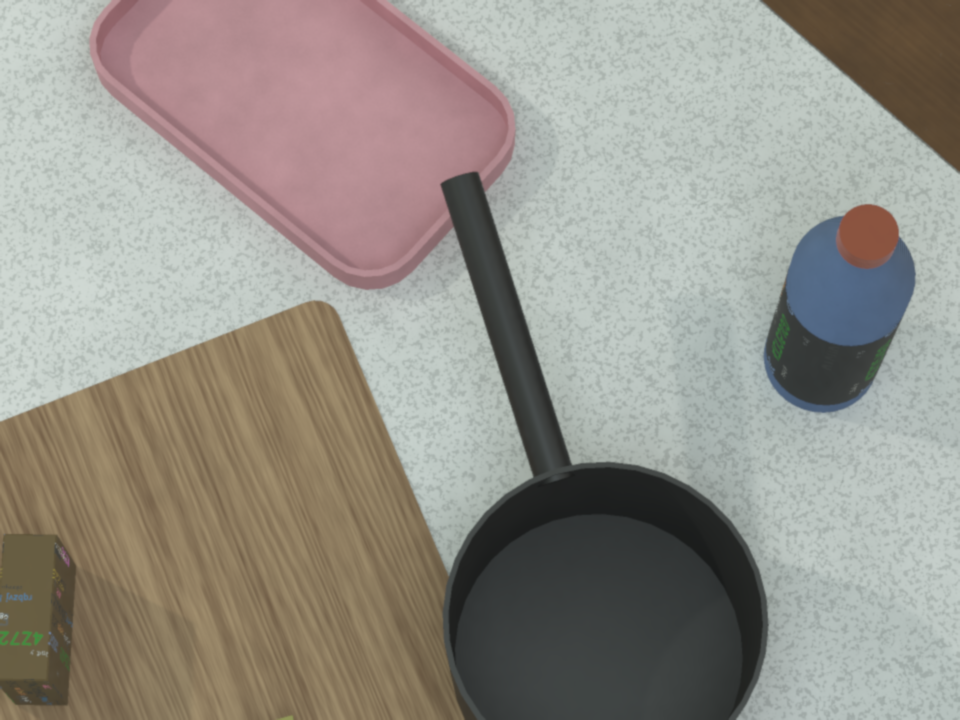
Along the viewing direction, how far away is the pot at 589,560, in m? Approx. 1.53 m
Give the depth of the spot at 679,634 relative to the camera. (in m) Approx. 1.52 m
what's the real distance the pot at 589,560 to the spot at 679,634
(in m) Approx. 0.06 m
